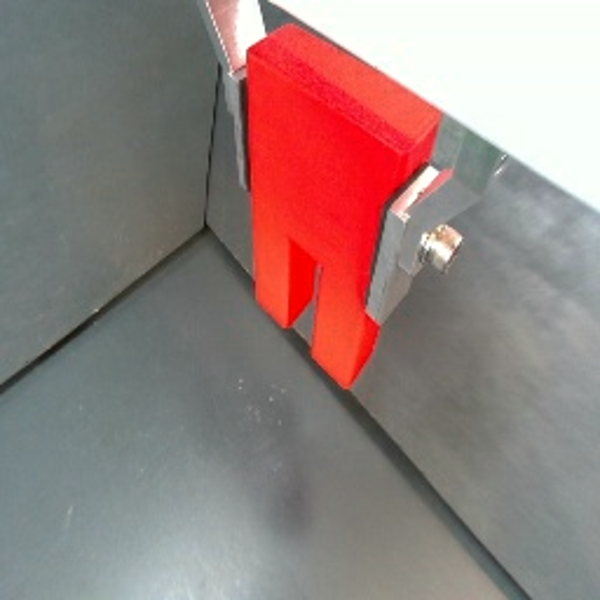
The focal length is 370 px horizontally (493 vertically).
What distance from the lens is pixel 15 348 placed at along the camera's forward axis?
25.8cm

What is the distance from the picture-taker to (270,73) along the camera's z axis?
0.124 meters

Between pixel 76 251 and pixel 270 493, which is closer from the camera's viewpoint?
pixel 270 493

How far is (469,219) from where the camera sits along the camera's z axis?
23.3 centimetres

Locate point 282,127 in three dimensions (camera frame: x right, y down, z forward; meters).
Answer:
(-0.004, -0.047, 0.131)

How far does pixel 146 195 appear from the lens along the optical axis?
301mm

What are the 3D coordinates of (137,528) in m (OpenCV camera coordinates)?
(-0.097, 0.106, 0.228)

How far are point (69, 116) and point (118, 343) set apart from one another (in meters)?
0.131

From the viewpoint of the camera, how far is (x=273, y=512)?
23.8 centimetres

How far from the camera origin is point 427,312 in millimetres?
243

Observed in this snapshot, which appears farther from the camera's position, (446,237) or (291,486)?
(291,486)

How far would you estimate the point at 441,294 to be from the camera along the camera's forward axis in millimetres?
239

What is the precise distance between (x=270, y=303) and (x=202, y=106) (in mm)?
195

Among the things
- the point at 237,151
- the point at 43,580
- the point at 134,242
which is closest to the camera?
the point at 237,151

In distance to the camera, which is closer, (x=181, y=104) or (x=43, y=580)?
(x=43, y=580)

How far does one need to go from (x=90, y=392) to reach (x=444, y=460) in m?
0.248

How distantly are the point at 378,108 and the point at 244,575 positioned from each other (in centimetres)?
20.8

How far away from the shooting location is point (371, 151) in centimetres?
11.1

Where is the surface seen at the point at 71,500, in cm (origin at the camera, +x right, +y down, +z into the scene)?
(-14.2, 9.5, 23.2)

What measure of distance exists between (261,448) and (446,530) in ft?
0.423

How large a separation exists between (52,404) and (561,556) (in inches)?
13.11

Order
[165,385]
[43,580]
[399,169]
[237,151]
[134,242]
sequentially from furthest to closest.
1. [134,242]
2. [165,385]
3. [43,580]
4. [237,151]
5. [399,169]

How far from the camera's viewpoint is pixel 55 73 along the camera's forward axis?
0.260m
